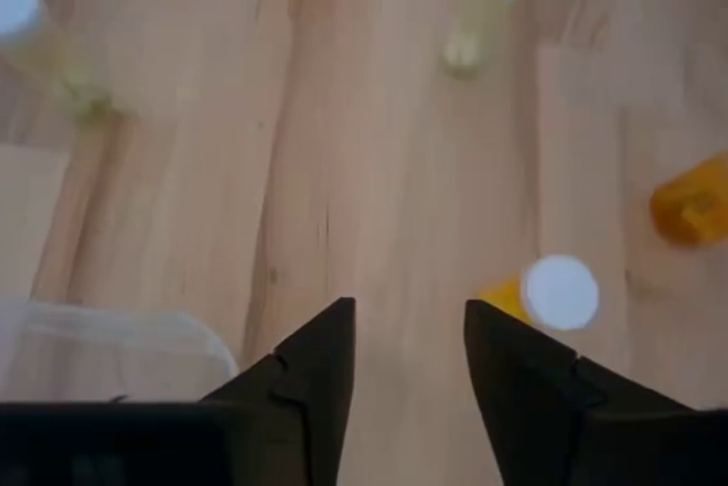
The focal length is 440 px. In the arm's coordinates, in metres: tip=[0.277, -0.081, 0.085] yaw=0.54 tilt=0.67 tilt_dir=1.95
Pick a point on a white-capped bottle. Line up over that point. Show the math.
White-capped bottle: pixel (545, 293)
Spot straight below the gripper: (375, 353)
Offset right in the picture: about 0.052 m
Offset up in the picture: about 0.015 m
Picture right, in the arm's axes = (cos(yaw), sin(yaw)) = (cos(0.54), sin(0.54)) = (0.858, 0.514)
Picture up, in the arm's axes = (-sin(yaw), cos(yaw)) = (-0.514, 0.858)
Move = offset right * picture right + offset up * picture up = 0.052 * (0.858, 0.514) + 0.015 * (-0.514, 0.858) = (0.037, 0.040) m
New position = tip + move = (0.277, -0.081) + (0.037, 0.040) = (0.314, -0.041) m
Distance to move = sqrt(0.037^2 + 0.040^2) = 0.054 m
Already lined up (within 0.02 m)? 0.054 >= 0.02, so no
